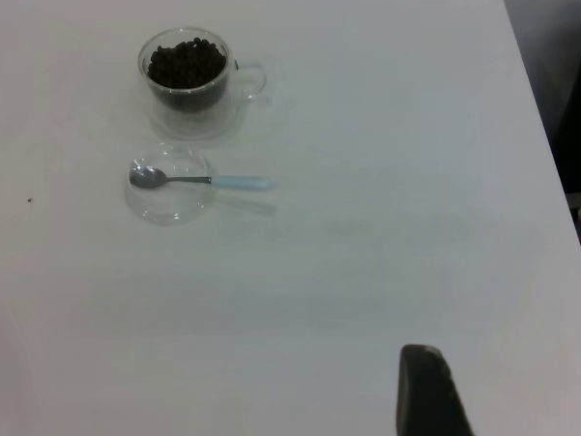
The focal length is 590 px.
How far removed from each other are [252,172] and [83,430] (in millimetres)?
272

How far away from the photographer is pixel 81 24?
0.693 meters

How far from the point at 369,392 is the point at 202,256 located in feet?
0.611

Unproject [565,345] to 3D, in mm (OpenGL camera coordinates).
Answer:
(224, -105, -484)

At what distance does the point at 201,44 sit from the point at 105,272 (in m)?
0.237

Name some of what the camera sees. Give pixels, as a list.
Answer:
- clear double-walled glass coffee cup (188,79)

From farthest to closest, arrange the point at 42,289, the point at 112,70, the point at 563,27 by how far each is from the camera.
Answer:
the point at 563,27 → the point at 112,70 → the point at 42,289

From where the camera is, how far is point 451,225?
54.6 cm

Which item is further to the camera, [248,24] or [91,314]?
[248,24]

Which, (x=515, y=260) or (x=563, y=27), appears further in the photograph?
(x=563, y=27)

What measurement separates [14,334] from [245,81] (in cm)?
34.1

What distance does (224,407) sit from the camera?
45.4cm

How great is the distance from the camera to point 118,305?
500mm

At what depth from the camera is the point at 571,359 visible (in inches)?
18.81

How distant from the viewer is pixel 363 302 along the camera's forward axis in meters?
0.503

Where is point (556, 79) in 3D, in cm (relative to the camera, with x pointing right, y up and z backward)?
(42.3, 22.0, -94.8)

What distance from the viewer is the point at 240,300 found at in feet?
1.651

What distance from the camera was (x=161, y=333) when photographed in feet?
1.597
